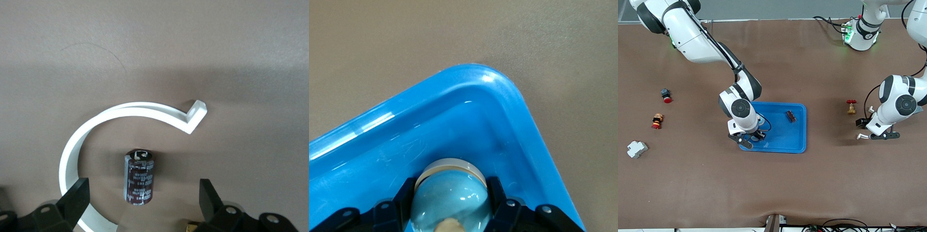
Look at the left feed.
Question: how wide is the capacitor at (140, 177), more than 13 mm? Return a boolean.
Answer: true

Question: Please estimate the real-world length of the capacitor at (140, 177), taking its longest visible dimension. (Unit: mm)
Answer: 52

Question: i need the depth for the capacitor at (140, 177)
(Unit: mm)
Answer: 170

